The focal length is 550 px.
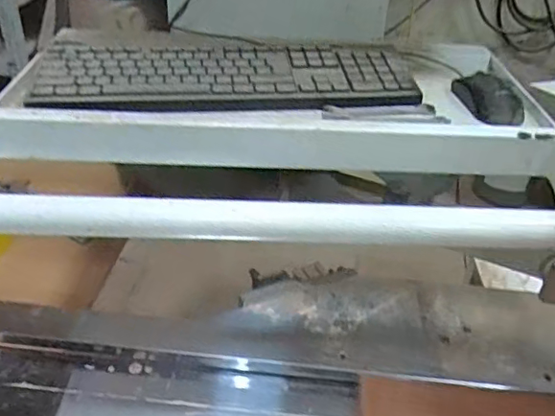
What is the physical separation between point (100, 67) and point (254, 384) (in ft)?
1.275

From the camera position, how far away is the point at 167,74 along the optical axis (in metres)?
0.606

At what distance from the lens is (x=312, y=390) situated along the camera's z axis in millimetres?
601

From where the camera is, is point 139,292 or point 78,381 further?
point 139,292

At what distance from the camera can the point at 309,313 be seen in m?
0.669

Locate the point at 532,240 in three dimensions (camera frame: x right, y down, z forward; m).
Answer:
(0.240, 0.030, 0.515)

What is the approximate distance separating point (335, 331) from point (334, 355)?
34mm

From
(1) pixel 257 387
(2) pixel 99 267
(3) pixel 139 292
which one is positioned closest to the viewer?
(1) pixel 257 387

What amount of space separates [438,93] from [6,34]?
2076 millimetres

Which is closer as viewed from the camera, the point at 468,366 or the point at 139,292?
the point at 468,366

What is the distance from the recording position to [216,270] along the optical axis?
2315 mm

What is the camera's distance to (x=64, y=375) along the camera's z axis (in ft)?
1.996

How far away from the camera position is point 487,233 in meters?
0.519

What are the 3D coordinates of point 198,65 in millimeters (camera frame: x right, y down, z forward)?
(-90, -162, 626)

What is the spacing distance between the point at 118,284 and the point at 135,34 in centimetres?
104.8

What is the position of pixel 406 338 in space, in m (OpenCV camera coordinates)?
(0.153, 0.155, 0.649)

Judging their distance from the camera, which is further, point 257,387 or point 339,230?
point 257,387

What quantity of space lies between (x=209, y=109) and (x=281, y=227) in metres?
0.150

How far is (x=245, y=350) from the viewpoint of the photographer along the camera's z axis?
63.8 centimetres

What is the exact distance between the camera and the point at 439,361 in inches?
24.66

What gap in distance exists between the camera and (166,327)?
26.21 inches

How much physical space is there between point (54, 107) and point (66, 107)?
0.040 ft

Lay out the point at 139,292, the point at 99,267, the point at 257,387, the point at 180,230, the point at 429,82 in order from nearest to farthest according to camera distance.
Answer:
the point at 180,230, the point at 257,387, the point at 429,82, the point at 99,267, the point at 139,292
